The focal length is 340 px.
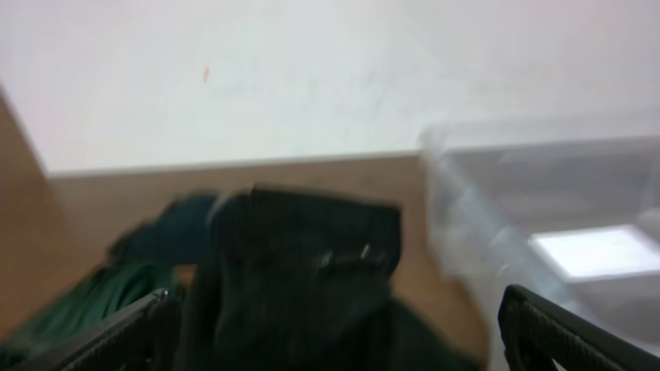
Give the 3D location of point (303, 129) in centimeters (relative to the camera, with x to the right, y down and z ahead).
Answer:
(-5.2, -10.2, 60.4)

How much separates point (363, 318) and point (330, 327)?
0.025 metres

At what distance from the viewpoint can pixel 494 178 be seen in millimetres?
383

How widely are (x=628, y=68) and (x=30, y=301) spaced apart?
92.1 cm

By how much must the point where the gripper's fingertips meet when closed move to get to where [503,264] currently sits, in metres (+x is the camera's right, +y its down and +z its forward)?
(0.094, 0.009, 0.086)

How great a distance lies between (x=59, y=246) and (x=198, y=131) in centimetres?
27.0

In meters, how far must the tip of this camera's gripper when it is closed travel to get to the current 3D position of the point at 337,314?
0.150

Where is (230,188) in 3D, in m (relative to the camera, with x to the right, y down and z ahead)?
(-0.169, 0.003, 0.553)

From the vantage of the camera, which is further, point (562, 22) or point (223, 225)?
point (562, 22)

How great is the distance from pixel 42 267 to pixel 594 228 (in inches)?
26.33

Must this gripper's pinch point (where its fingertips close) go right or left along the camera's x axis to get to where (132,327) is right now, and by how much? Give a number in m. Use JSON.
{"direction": "left", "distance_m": 0.044}

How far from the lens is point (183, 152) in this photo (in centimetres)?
61.8

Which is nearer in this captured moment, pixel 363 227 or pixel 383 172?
pixel 363 227

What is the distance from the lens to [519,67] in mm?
564

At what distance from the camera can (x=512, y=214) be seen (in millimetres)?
406

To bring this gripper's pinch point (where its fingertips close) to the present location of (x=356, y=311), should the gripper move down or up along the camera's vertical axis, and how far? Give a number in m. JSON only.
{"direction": "down", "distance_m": 0.055}

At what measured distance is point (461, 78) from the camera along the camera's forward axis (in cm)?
57.0

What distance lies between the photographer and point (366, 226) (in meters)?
0.394

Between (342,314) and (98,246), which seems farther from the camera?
(98,246)

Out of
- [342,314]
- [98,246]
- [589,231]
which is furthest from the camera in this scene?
[98,246]

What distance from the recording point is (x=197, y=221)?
1.345ft

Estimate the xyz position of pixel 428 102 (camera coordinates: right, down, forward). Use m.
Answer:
(0.168, -0.147, 0.588)

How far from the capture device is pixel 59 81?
55.3 cm

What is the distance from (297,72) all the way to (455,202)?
1.321ft

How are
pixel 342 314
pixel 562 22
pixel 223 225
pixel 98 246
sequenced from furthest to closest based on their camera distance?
pixel 562 22, pixel 98 246, pixel 223 225, pixel 342 314

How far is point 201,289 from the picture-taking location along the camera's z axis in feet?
0.908

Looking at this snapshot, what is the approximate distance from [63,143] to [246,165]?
0.334 meters
